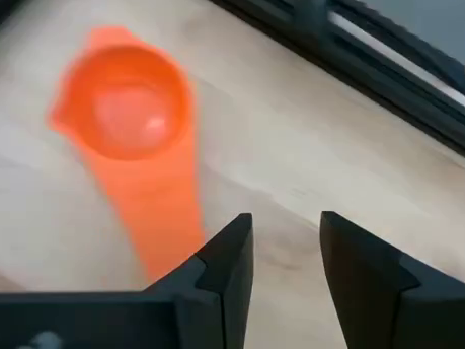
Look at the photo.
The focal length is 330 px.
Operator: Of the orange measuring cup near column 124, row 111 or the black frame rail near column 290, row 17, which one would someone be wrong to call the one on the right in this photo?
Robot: the orange measuring cup
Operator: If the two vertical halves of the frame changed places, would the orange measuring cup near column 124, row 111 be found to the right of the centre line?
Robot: yes
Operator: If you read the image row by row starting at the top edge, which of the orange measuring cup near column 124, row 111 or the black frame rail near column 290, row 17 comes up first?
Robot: the black frame rail
